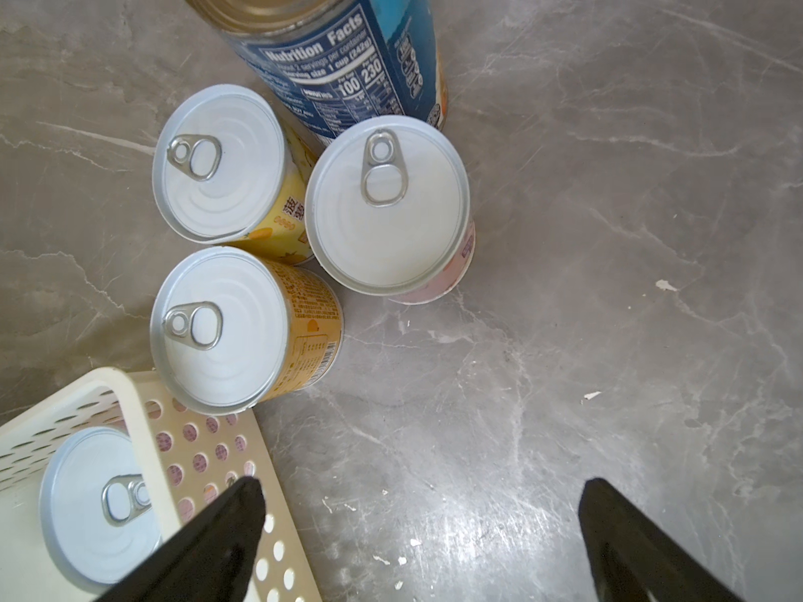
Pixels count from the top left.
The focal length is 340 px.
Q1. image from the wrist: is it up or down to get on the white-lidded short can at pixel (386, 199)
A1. up

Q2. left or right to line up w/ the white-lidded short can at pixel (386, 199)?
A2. left

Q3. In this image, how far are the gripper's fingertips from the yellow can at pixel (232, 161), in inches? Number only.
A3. 6.5

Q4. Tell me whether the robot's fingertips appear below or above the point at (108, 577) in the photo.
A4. above

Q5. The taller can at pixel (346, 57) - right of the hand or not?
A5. nope

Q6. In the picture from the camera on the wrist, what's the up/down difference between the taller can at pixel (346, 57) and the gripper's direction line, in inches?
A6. up: 4.2

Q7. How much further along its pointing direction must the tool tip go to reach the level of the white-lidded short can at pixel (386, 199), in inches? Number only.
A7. 3.7

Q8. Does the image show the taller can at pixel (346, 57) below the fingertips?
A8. nope

